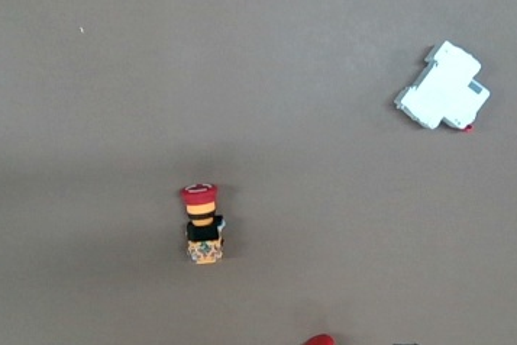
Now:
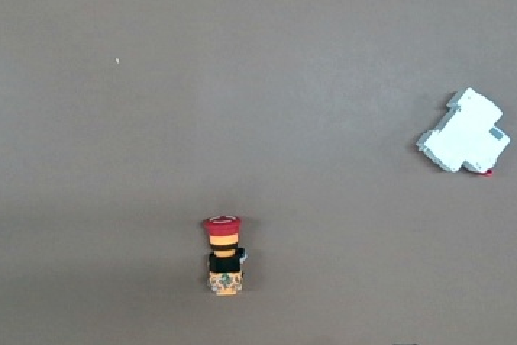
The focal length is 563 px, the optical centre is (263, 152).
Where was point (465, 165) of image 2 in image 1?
[444, 122]
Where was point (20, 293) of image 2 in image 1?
[2, 270]
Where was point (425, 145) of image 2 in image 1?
[402, 103]
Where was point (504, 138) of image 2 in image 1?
[484, 92]
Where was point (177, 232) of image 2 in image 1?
[154, 202]
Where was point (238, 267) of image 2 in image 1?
[216, 235]
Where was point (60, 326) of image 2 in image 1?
[45, 302]
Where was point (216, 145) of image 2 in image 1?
[188, 112]
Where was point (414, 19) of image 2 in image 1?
out of view
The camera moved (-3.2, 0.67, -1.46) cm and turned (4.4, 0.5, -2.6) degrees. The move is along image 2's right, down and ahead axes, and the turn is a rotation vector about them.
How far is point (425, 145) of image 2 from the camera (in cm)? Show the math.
Same point in image 1: (402, 103)
Lens distortion: small
Corrected for the turn = (402, 103) rotated by (-4.4, -0.5, 2.6) degrees = (397, 153)
Parallax in x = 397 - 425 = -28 px
Pixels from centre = 397 - 263 = 134 px
Depth = (focal length · move right - pixels from centre · move ahead) / parallax = (563 · (-3.2) - 134 · (-1.46)) / (-28) = (-1801.6 - (-195.64)) / (-28) = -1605.96 / (-28) = 57.4 cm
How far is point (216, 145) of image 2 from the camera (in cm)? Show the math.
Same point in image 1: (188, 112)
Lens distortion: small
Corrected for the turn = (188, 112) rotated by (-4.4, -0.5, 2.6) degrees = (184, 152)
Parallax in x = 184 - 216 = -32 px
Pixels from centre = 184 - 263 = -79 px
Depth = (focal length · move right - pixels from centre · move ahead) / parallax = (563 · (-3.2) - (-79) · (-1.46)) / (-32) = (-1801.6 - 115.34) / (-32) = -1916.94 / (-32) = 59.9 cm
